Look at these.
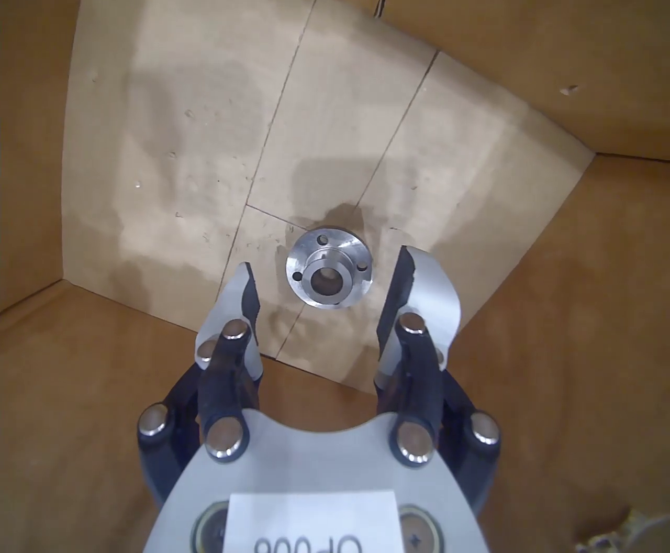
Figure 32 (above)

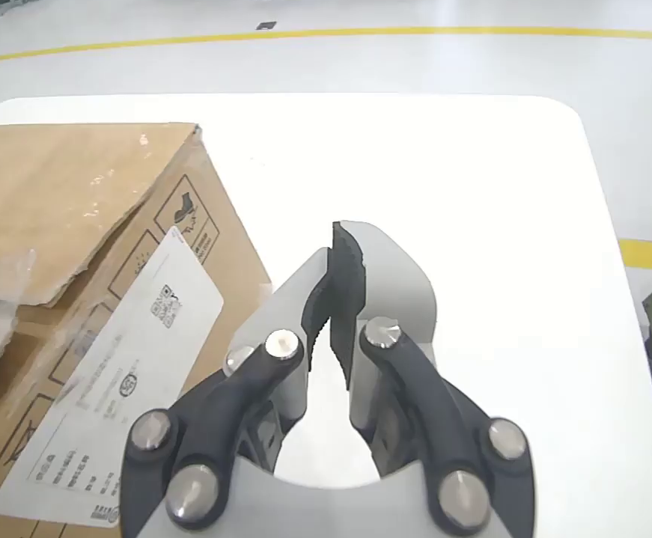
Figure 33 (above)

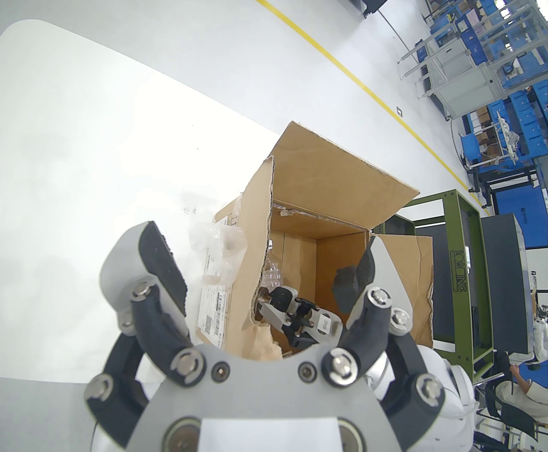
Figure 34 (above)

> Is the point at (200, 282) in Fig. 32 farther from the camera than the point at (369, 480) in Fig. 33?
No.
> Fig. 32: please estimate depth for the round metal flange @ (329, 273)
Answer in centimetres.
15.8 centimetres.
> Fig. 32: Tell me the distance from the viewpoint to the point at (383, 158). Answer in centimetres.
13.6 centimetres.
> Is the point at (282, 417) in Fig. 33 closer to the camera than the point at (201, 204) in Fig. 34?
Yes.
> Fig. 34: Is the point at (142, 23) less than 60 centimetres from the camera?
No.
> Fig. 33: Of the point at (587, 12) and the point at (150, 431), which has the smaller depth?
The point at (150, 431).
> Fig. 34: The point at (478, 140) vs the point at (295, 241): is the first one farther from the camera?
Yes.
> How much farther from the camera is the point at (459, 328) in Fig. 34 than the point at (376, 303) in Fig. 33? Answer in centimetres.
61.3 centimetres.
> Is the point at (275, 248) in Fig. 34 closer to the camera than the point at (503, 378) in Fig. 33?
No.
